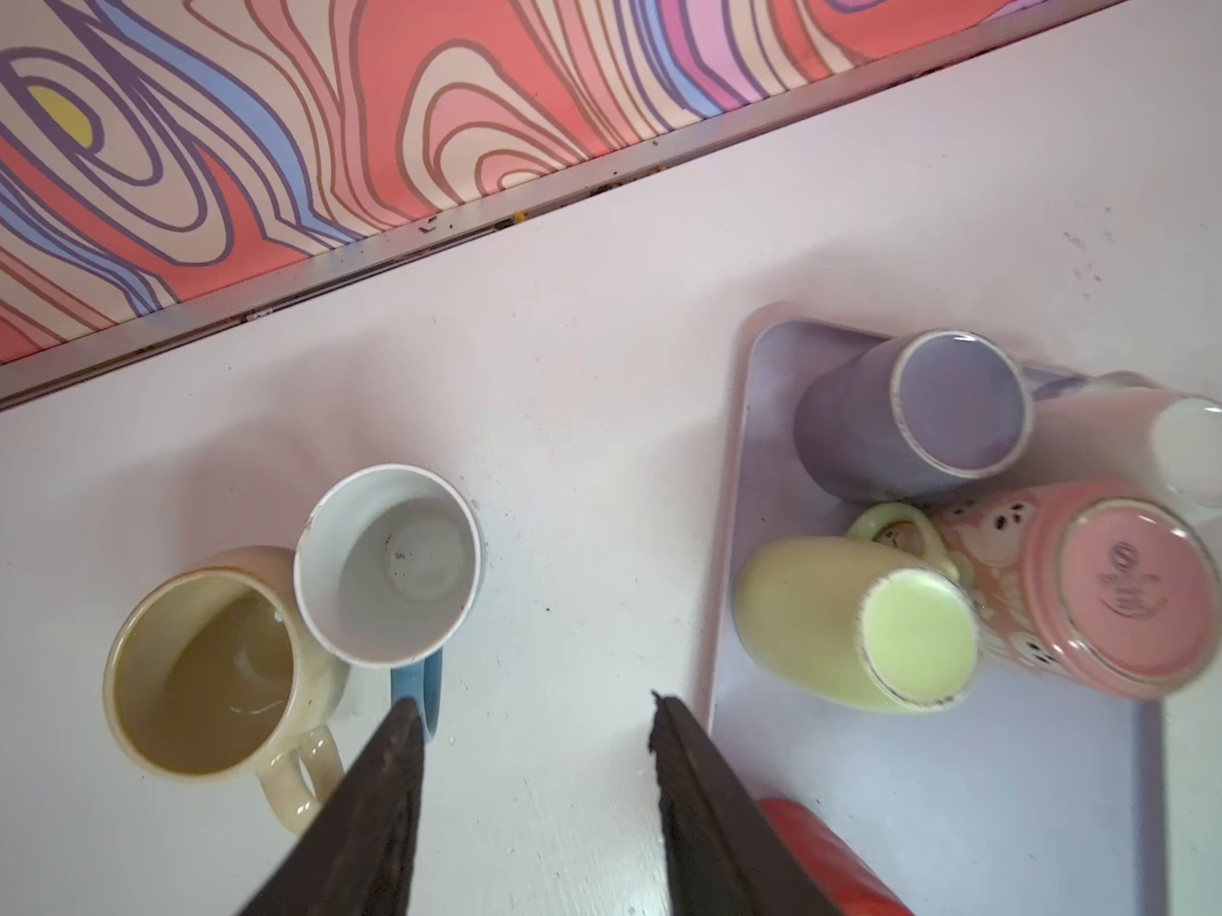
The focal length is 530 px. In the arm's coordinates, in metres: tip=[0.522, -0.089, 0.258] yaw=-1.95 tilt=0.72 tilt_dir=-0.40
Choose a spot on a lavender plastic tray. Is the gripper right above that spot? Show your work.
Lavender plastic tray: pixel (997, 805)
Spot straight below the gripper: (524, 625)
Offset right in the image ≈ 0.279 m
Offset up in the image ≈ -0.097 m
Image right, in the arm's axes = (cos(yaw), sin(yaw)) = (cos(-1.95), sin(-1.95)) = (-0.370, -0.929)
Image up, in the arm's axes = (-sin(yaw), cos(yaw)) = (0.929, -0.370)
Move = offset right × image right + offset up × image up = 0.279 × (-0.370, -0.929) + (-0.097) × (0.929, -0.370) = (-0.193, -0.223) m
Goal = tip + move = (0.522, -0.089) + (-0.193, -0.223) = (0.329, -0.312) m
Length of the move = √((-0.193)² + (-0.223)²) = 0.295 m
Lined up (within 0.02 m)? 0.295 ≥ 0.02, so no
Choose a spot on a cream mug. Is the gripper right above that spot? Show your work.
Cream mug: pixel (223, 685)
Spot straight below the gripper: (524, 625)
Offset right in the image ≈ -0.167 m
Offset up in the image ≈ -0.027 m
Image right, in the arm's axes = (cos(yaw), sin(yaw)) = (cos(-1.95), sin(-1.95)) = (-0.370, -0.929)
Image up, in the arm's axes = (-sin(yaw), cos(yaw)) = (0.929, -0.370)
Move = offset right × image right + offset up × image up = -0.167 × (-0.370, -0.929) + (-0.027) × (0.929, -0.370) = (0.037, 0.165) m
Goal = tip + move = (0.522, -0.089) + (0.037, 0.165) = (0.559, 0.076) m
Length of the move = √(0.037² + 0.165²) = 0.169 m
Lined up (within 0.02 m)? 0.169 ≥ 0.02, so no
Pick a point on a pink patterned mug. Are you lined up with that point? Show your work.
Pink patterned mug: pixel (1092, 583)
Spot straight below the gripper: (524, 625)
Offset right in the image ≈ 0.242 m
Offset up in the image ≈ 0.022 m
Image right, in the arm's axes = (cos(yaw), sin(yaw)) = (cos(-1.95), sin(-1.95)) = (-0.370, -0.929)
Image up, in the arm's axes = (-sin(yaw), cos(yaw)) = (0.929, -0.370)
Move = offset right × image right + offset up × image up = 0.242 × (-0.370, -0.929) + 0.022 × (0.929, -0.370) = (-0.069, -0.233) m
Goal = tip + move = (0.522, -0.089) + (-0.069, -0.233) = (0.453, -0.322) m
Length of the move = √((-0.069)² + (-0.233)²) = 0.243 m
Lined up (within 0.02 m)? 0.243 ≥ 0.02, so no
